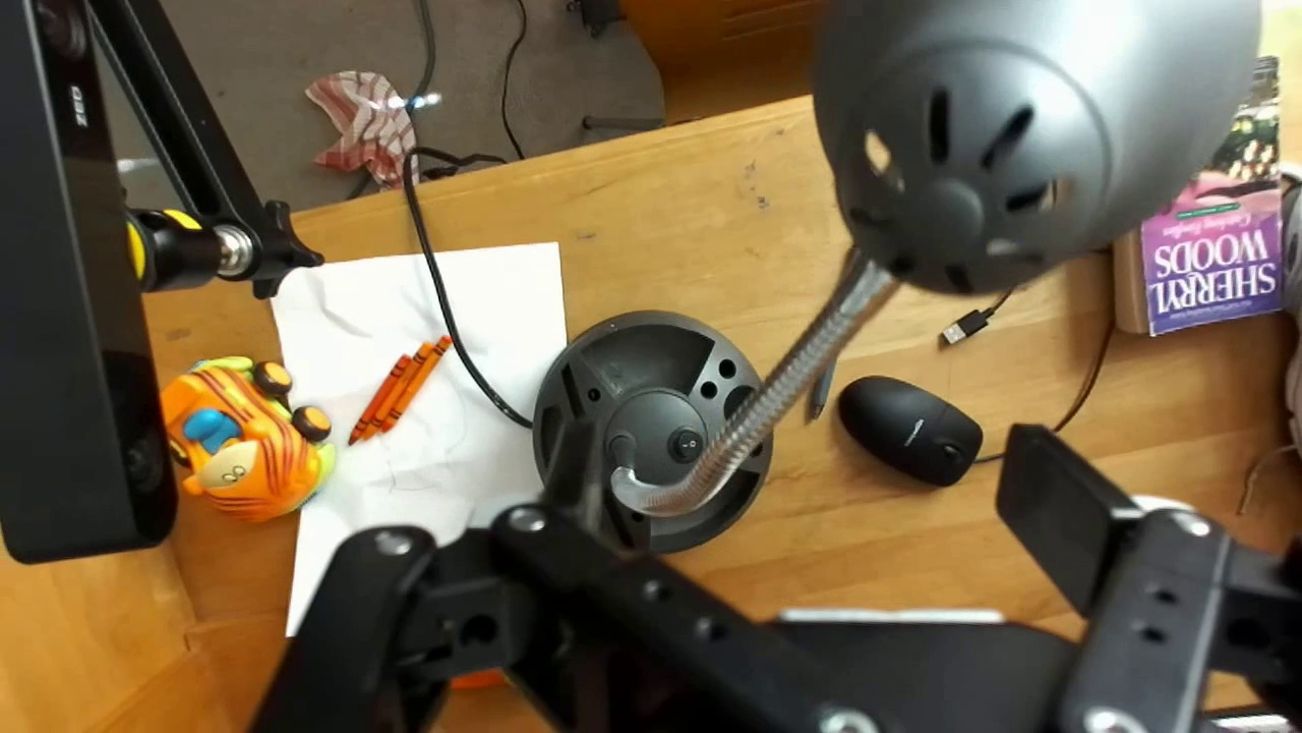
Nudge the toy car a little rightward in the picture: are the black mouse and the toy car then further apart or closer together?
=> closer together
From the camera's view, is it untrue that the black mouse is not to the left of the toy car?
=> no
